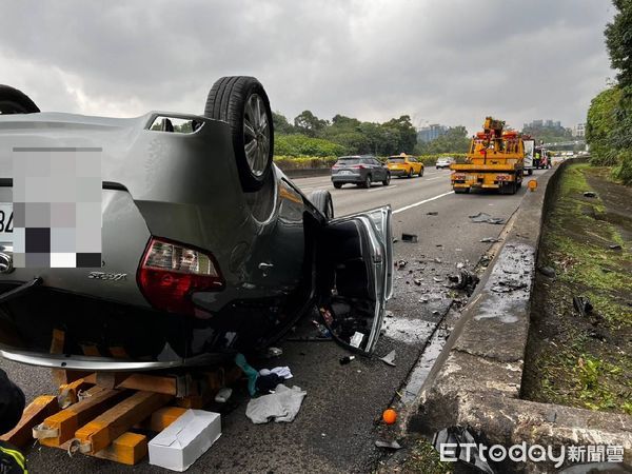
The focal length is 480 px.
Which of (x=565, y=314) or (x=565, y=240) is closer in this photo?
(x=565, y=314)

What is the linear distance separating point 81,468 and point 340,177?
1869 centimetres

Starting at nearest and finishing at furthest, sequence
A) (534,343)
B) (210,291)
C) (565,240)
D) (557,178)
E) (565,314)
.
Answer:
(210,291) < (534,343) < (565,314) < (565,240) < (557,178)

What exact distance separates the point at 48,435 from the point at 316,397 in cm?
146

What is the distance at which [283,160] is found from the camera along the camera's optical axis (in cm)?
3083

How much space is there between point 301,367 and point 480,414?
155 centimetres

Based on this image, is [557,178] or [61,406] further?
[557,178]

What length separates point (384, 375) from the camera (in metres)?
3.28

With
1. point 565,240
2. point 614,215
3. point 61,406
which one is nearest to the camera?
point 61,406

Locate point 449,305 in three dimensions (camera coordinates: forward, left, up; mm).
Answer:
(4844, -1340, -694)

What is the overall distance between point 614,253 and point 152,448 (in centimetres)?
710

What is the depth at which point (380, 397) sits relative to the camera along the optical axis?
297cm

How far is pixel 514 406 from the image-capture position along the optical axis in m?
2.11

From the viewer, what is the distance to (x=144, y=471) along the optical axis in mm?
2270

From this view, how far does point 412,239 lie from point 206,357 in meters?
6.37

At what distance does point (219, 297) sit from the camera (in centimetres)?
226

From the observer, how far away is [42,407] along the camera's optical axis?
2535mm

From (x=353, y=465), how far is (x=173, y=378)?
1.00 m

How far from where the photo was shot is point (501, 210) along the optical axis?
1284 centimetres

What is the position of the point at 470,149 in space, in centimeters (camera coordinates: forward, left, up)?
(1825, -585, 333)

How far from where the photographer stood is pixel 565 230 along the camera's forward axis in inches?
349

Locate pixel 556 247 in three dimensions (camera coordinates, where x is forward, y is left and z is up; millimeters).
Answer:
(7219, -3607, -150)

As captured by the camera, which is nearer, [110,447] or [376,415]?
[110,447]
